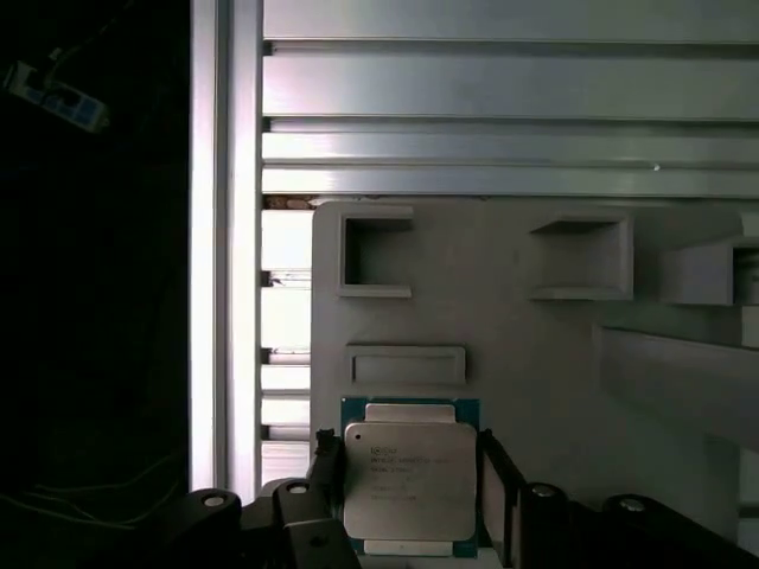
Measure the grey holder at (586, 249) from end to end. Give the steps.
True span: about 3.6 cm
Endpoints: (581, 213), (581, 299)
Apparent span = 299 - 213 = 86 px
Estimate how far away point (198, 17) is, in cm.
24.1
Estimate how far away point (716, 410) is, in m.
0.147
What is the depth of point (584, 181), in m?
0.240
